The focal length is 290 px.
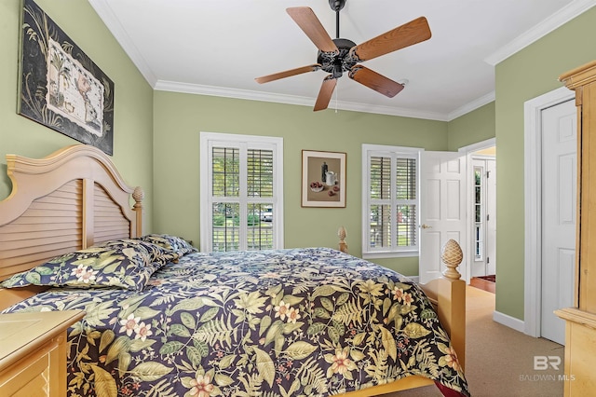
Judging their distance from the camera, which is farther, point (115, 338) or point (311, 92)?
point (311, 92)

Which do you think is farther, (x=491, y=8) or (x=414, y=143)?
(x=414, y=143)

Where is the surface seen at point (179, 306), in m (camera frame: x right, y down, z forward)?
(-0.54, 0.49, 1.30)

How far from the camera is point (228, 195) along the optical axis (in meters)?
3.72

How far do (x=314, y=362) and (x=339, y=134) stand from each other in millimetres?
3299

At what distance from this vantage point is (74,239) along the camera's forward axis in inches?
69.8

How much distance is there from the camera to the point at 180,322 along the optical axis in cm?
126

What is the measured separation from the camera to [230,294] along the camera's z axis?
1.39 meters

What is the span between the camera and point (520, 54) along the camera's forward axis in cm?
270

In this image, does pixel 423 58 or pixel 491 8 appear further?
pixel 423 58

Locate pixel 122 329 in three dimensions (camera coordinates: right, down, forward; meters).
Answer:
(-0.74, 0.56, 1.22)

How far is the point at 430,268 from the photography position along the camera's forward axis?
4211mm

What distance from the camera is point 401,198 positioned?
444 centimetres

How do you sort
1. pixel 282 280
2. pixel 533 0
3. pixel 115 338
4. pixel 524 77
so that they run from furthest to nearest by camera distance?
pixel 524 77, pixel 533 0, pixel 282 280, pixel 115 338

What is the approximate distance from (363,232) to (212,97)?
9.05 ft

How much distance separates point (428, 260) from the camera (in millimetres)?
4191

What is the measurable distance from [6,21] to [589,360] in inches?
107

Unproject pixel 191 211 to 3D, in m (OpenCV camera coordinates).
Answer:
(-1.33, 0.16, 3.58)

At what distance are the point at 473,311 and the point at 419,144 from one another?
96.5 inches

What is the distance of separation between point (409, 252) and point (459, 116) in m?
2.22

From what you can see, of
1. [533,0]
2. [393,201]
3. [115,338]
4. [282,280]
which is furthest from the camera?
[393,201]

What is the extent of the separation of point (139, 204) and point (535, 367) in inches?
140

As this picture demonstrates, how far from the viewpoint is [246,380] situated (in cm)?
128
